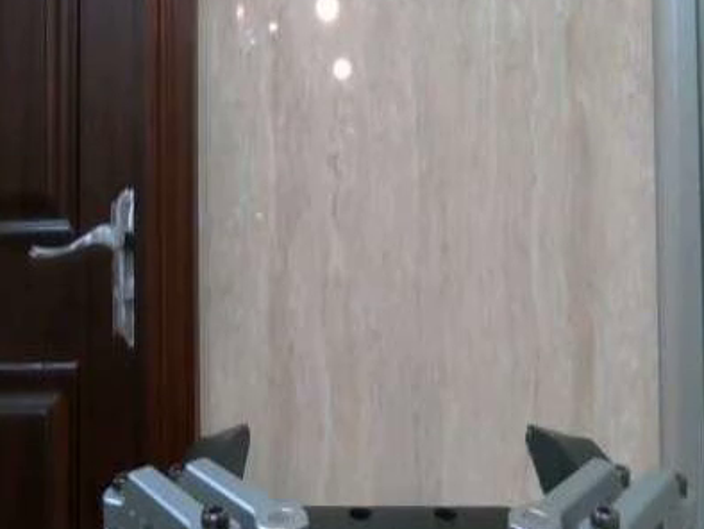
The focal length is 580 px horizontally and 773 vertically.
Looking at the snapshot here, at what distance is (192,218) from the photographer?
630 millimetres

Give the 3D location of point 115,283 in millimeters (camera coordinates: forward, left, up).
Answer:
(742, 300, -17)

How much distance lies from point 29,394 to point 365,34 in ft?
1.796

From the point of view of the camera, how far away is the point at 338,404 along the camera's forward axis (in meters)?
0.644

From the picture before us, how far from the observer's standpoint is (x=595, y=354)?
63.8 centimetres

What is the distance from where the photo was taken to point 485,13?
0.644 meters

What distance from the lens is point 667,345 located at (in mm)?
626

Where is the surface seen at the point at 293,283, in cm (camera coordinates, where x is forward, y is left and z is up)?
(64.6, 6.4, -1.5)

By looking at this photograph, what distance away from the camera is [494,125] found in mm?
643

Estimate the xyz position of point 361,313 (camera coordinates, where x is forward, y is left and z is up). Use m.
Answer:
(0.644, -0.012, -0.040)

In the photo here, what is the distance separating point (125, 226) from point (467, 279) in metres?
0.428

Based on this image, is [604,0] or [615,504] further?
[604,0]

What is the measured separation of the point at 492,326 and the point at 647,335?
17.3 centimetres

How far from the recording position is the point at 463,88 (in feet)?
2.112

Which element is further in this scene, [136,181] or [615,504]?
[136,181]

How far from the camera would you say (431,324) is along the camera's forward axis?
642 mm

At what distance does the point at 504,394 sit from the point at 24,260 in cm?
61.5

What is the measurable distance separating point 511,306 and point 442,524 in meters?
0.524

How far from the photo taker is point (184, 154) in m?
0.630

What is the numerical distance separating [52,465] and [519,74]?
2.237 feet

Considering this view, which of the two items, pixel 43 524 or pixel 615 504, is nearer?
pixel 615 504
